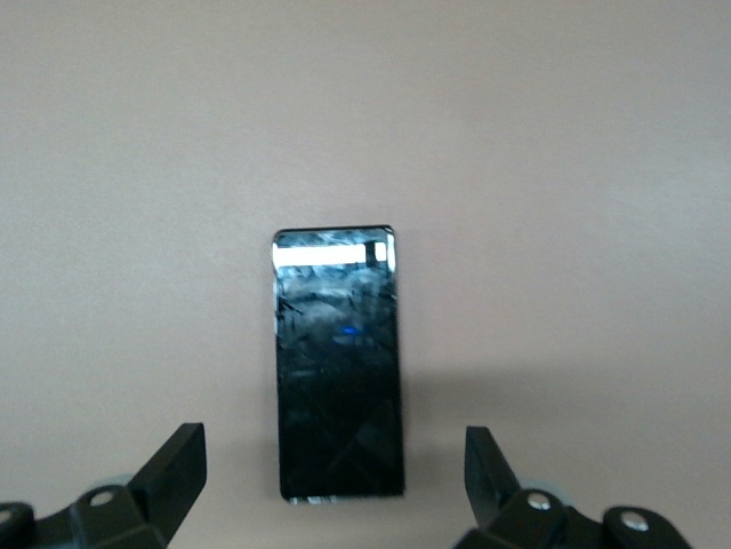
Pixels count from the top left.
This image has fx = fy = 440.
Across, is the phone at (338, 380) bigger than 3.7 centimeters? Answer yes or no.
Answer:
Yes.
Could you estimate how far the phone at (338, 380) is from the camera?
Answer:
Roughly 24.9 centimeters.
